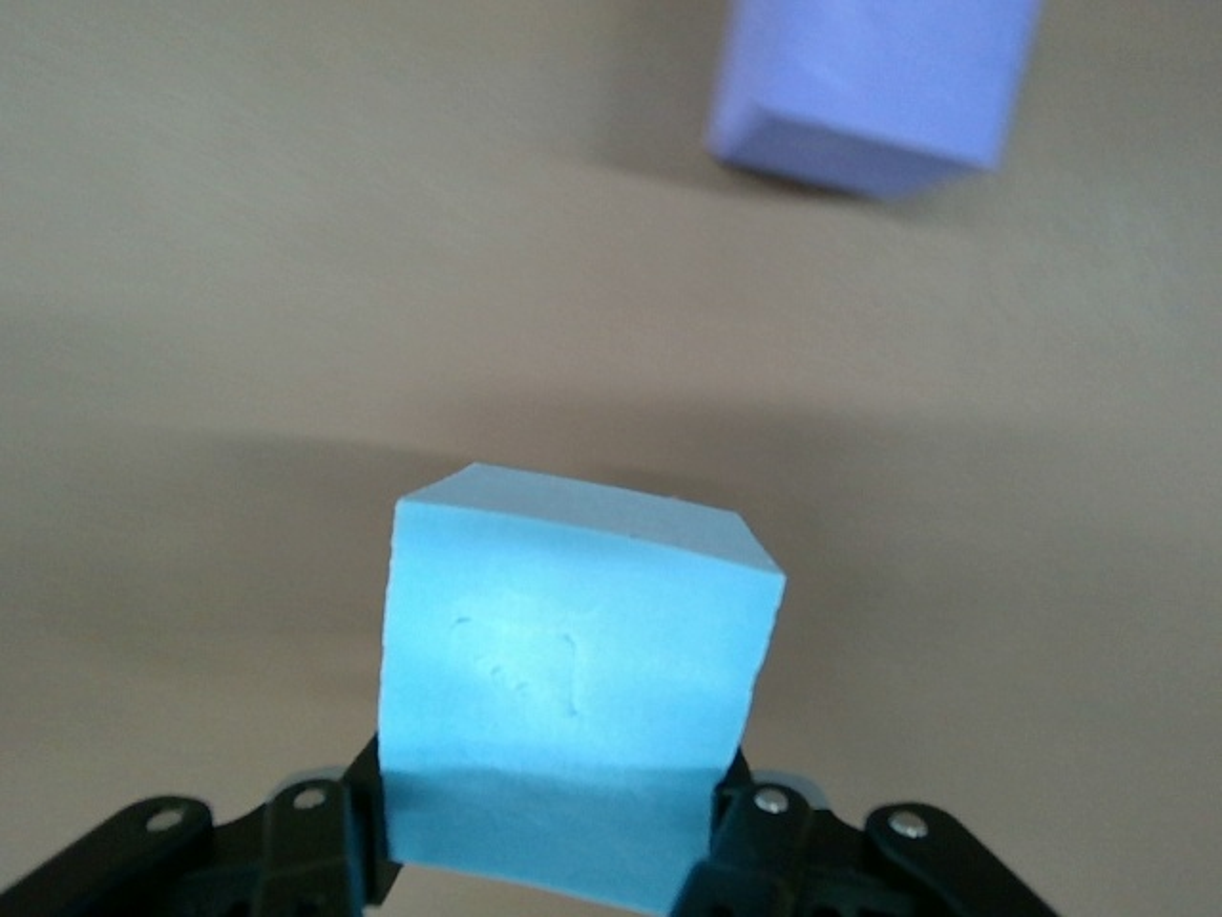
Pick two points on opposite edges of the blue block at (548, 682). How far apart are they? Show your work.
Physical size ≈ 6.0 cm
Endpoints: (384, 648), (743, 723)
Size in the image = √((743 - 384)² + (723 - 648)²) = 367 px
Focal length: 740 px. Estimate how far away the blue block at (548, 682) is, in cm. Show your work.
Distance = focal length × physical size / size in the image = 740 × 6.0 / 367 = 12.1 cm
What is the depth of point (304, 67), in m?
0.216
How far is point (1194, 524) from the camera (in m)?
0.276
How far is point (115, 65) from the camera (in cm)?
21.1
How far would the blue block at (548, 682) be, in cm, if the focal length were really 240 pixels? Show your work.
Distance = focal length × physical size / size in the image = 240 × 6.0 / 367 = 3.9 cm
